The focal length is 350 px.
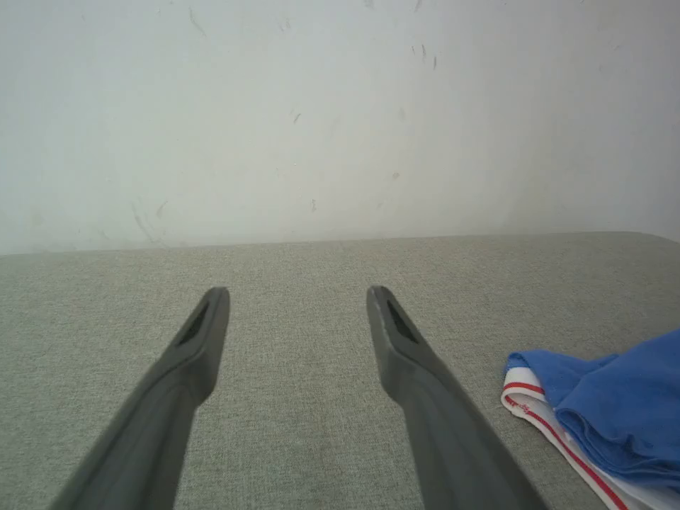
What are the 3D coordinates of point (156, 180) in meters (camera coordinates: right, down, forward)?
(-0.266, -0.107, 0.483)

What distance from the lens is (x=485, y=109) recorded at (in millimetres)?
519

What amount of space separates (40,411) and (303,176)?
0.408 meters

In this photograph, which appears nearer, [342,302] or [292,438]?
[292,438]

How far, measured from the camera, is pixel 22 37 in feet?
1.163

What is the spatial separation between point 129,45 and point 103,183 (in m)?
0.192

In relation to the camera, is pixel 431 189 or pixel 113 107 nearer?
pixel 113 107

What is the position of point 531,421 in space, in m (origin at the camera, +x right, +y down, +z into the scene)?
(0.119, 0.104, 0.228)

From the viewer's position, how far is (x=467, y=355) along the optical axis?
0.273m

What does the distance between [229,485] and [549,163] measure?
0.631 meters

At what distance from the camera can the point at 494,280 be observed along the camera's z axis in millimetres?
370

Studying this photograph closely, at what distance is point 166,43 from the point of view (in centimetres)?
39.2

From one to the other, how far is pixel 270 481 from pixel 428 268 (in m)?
0.261

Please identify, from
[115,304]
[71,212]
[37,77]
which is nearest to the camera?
[115,304]

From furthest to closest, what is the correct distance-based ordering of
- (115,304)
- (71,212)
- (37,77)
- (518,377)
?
1. (71,212)
2. (37,77)
3. (115,304)
4. (518,377)

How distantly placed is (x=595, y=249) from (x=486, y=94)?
0.252 metres

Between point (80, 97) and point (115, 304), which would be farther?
point (80, 97)

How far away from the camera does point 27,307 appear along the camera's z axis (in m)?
0.289

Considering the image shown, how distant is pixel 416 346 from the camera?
8.3cm

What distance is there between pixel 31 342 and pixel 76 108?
316 mm

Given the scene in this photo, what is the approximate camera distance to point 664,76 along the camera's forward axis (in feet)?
1.784

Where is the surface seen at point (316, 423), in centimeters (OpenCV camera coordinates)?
(-1.5, 10.2, 21.4)

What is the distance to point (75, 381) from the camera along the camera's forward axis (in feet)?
0.732
